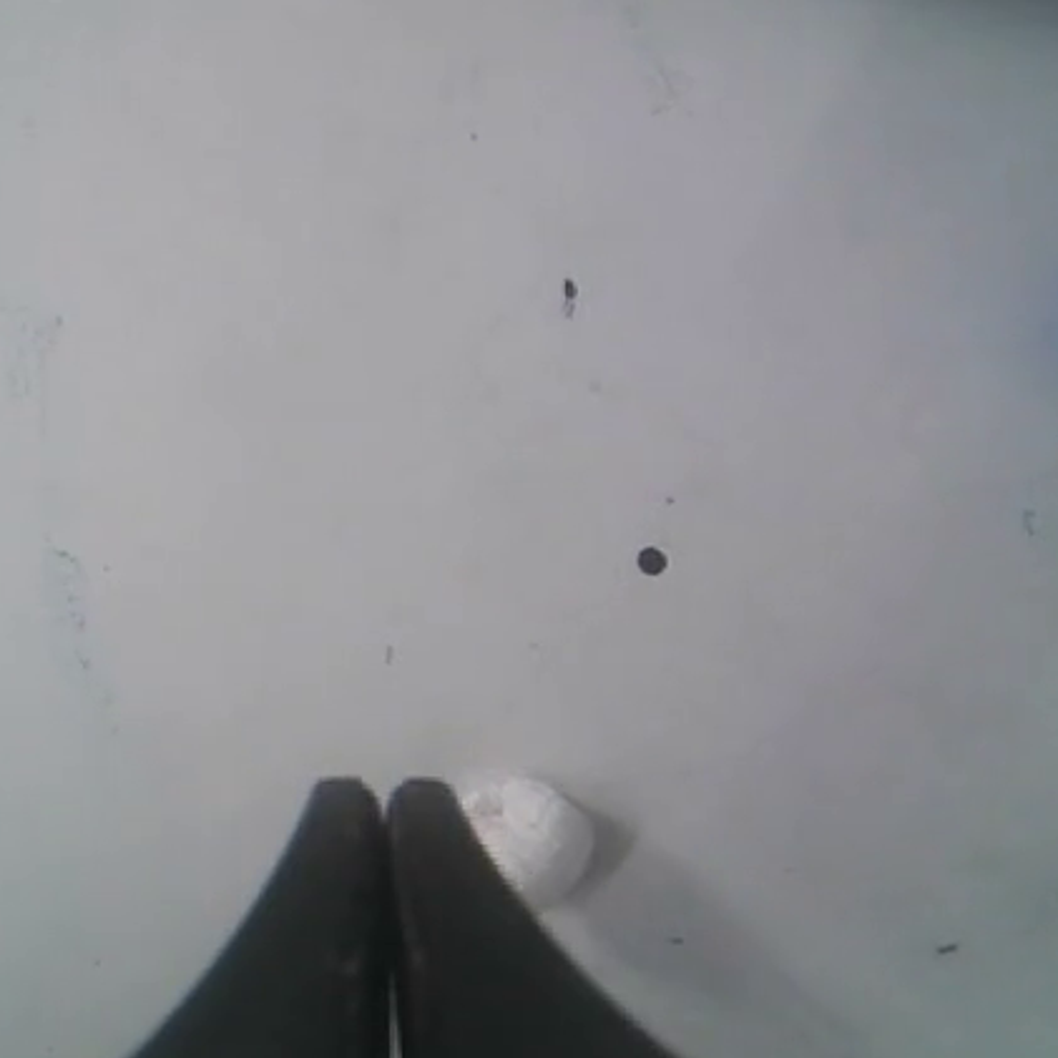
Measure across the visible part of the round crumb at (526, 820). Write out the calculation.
Actual size ≈ 2.2 cm
Endpoints: (488, 775), (580, 885)
Apparent size = √((580 - 488)² + (885 - 775)²) = 143 px
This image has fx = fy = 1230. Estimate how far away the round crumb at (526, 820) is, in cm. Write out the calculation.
Distance from the camera = focal length · actual size / apparent size = 1230 · 2.2 / 143 = 18.9 cm
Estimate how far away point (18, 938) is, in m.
0.235
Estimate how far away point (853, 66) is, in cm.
16.5
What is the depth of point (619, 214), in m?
0.177
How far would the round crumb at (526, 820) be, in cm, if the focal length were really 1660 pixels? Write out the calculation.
Distance from the camera = focal length · actual size / apparent size = 1660 · 2.2 / 143 = 25.5 cm
